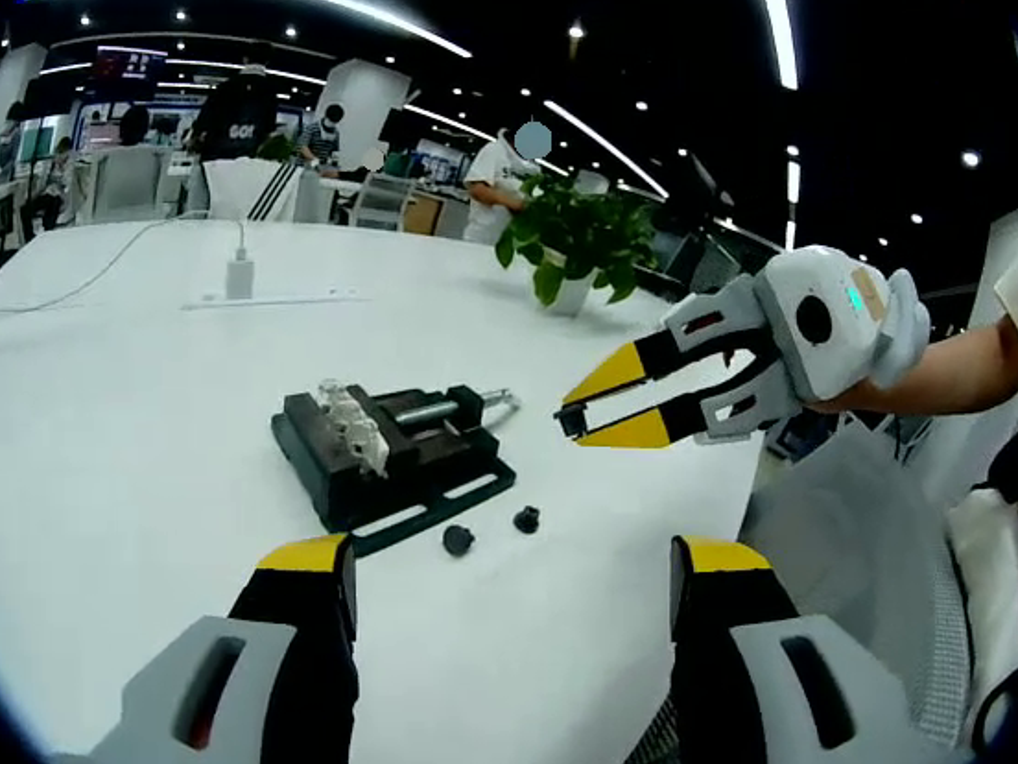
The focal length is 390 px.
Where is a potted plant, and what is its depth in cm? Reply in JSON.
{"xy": [585, 240], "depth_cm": 74.8}
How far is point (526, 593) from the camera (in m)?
0.21
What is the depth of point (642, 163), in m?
4.96
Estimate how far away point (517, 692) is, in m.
0.15
